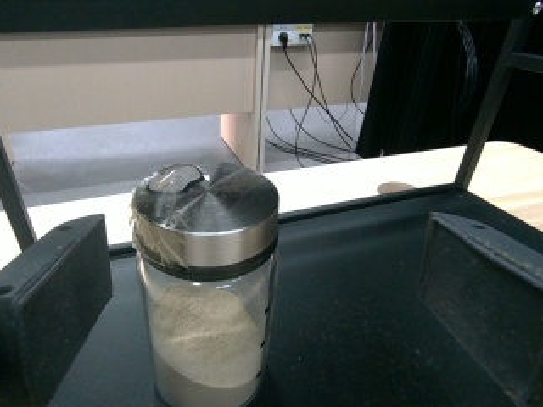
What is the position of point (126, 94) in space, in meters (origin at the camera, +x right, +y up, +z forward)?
(-0.555, 0.419, 1.351)

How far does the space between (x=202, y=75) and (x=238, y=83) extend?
15.5 centimetres

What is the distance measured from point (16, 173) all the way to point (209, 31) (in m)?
1.16

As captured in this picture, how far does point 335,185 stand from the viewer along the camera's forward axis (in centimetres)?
40.4

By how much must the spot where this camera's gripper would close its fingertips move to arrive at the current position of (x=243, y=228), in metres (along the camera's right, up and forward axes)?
(-0.008, -0.001, 0.007)

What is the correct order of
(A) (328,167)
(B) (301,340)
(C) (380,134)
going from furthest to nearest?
1. (C) (380,134)
2. (A) (328,167)
3. (B) (301,340)

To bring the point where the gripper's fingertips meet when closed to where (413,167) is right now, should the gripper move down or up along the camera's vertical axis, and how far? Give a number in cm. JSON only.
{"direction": "up", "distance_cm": 5.0}

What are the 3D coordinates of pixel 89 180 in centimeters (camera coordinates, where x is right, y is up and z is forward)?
(-86.5, 10.9, 166.1)

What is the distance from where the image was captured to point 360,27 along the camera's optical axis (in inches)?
62.12

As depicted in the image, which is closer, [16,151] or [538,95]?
[538,95]

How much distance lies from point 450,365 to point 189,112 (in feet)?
4.70

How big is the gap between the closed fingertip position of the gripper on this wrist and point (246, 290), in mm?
35

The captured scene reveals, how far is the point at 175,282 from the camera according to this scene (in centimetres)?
12.7

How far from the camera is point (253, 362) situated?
160mm

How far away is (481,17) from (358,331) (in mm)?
243

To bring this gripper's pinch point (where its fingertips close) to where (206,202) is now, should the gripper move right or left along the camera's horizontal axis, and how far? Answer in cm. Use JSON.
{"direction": "left", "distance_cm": 2.2}

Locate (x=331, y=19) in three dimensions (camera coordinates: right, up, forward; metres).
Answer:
(0.038, 0.117, 0.238)

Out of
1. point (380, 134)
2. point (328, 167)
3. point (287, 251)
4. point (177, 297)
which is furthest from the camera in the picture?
point (380, 134)

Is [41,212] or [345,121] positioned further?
[345,121]

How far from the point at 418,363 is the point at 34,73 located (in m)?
1.44

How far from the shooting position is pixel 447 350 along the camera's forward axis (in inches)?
8.60

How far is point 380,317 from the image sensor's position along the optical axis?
0.23 m

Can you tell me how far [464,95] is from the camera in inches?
50.23

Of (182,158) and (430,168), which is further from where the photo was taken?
(182,158)

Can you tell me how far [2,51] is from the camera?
3.689ft

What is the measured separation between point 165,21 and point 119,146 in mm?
2000

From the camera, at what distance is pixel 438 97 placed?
1.35 m
